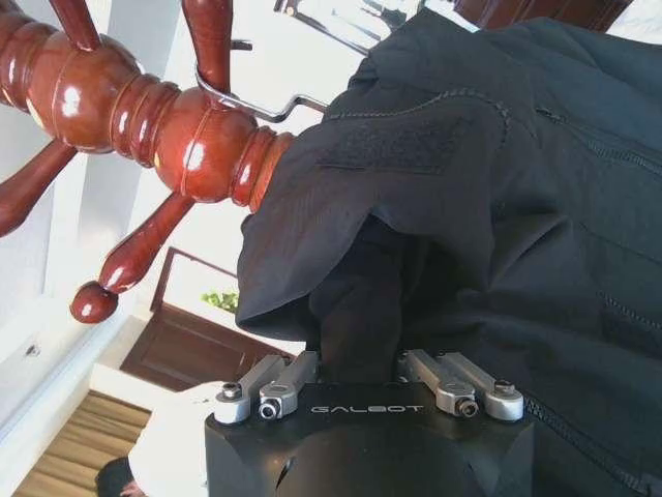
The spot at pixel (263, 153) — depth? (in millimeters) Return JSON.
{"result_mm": 301}
